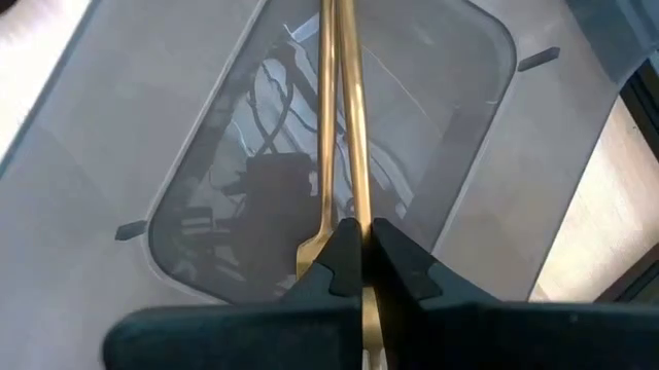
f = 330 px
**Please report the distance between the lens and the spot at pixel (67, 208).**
134 mm

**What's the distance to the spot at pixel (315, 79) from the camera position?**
152 mm

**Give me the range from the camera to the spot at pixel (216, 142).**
144 mm

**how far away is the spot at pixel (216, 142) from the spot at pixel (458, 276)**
113 mm

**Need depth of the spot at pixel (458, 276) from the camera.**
68 mm

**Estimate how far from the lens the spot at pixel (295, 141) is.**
150 mm

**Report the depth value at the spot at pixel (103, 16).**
136 mm

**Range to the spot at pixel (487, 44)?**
168 mm

